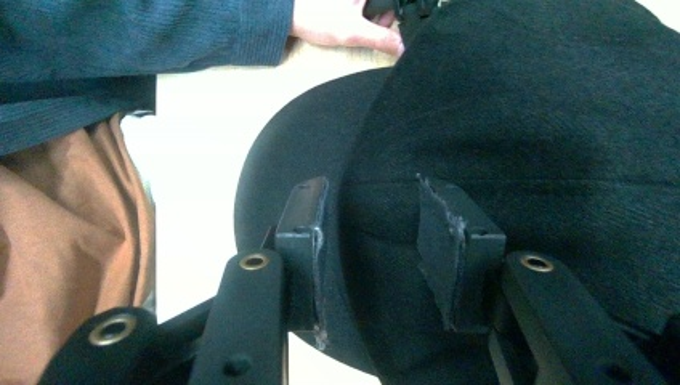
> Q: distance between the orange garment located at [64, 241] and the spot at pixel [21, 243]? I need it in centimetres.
2.8 cm
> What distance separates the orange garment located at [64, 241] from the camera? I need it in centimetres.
30.0 cm
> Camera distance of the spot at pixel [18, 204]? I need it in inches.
11.3 in
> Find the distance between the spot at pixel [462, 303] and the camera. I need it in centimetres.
7.7 cm
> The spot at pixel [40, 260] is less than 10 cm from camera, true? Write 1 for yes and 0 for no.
0
